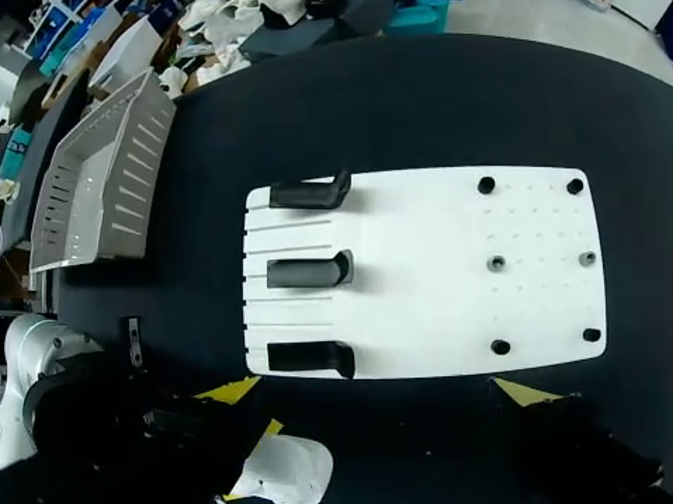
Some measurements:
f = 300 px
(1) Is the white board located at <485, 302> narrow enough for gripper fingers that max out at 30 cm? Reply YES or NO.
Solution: YES
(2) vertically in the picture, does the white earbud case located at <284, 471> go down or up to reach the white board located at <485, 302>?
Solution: up
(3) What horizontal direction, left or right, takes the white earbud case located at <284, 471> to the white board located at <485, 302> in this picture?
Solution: right
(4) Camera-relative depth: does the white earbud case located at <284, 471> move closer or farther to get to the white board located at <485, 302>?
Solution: farther
